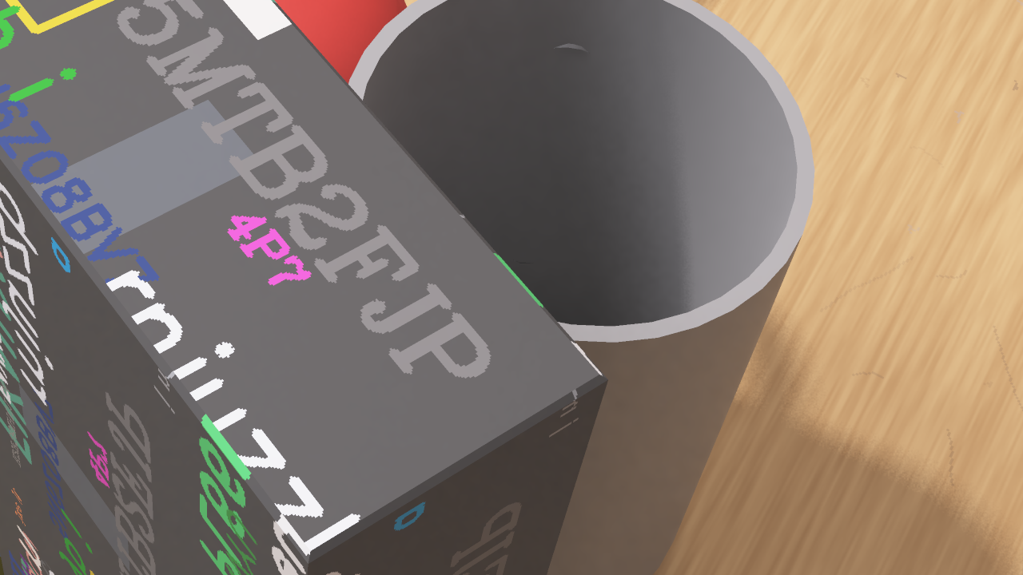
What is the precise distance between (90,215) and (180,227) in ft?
0.034

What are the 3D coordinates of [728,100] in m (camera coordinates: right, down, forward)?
(0.039, -0.034, 0.362)

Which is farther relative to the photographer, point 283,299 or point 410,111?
point 410,111

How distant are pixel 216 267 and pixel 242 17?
3.8cm

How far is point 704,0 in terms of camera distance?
0.512m

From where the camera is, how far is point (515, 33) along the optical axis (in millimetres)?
367

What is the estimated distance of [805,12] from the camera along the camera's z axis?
1.686 feet

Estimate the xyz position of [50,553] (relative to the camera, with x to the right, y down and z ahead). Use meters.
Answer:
(-0.073, 0.042, 0.317)

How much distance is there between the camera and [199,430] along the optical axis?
0.714 ft

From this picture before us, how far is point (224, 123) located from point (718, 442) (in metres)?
0.221

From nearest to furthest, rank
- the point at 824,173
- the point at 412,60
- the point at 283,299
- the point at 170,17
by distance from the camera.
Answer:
the point at 283,299 → the point at 170,17 → the point at 412,60 → the point at 824,173

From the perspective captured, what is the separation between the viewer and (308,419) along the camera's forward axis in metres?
0.217

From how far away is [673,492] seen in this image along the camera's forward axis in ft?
1.234

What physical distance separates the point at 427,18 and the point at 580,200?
0.072 metres

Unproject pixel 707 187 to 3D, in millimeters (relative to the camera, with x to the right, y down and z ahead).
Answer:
(37, -19, 380)

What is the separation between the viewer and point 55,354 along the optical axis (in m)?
0.254

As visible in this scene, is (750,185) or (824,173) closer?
(750,185)

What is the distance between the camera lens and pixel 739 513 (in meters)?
0.428

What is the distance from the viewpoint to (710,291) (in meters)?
0.393

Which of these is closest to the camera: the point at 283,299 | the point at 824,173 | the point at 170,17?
the point at 283,299

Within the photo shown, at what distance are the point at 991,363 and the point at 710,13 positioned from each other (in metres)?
0.143

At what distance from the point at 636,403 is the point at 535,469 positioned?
0.101m
